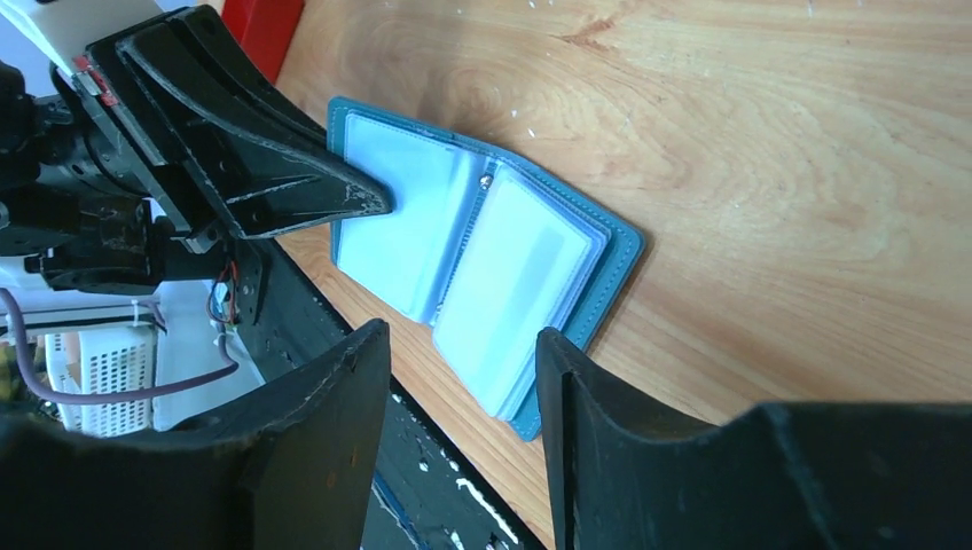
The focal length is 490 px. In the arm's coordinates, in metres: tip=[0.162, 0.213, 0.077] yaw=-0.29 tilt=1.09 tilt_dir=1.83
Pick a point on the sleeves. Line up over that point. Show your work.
Sleeves: at (516, 288)
Where the gripper would land: (571, 316)
Gap right in the image ≈ -0.026 m
Gap up in the image ≈ 0.010 m
Image right, in the arm's axes = (cos(yaw), sin(yaw)) = (cos(-0.29), sin(-0.29)) = (0.958, -0.286)
Image up, in the arm's axes = (-sin(yaw), cos(yaw)) = (0.286, 0.958)
Move = gap right · image right + gap up · image up = -0.026 · (0.958, -0.286) + 0.010 · (0.286, 0.958) = (-0.022, 0.017) m
New position = tip + move = (0.162, 0.213) + (-0.022, 0.017) = (0.140, 0.230) m
Length of the move = √((-0.022)² + 0.017²) = 0.028 m
Lined up to begin with (within 0.02 m)? 0.028 ≥ 0.02, so no
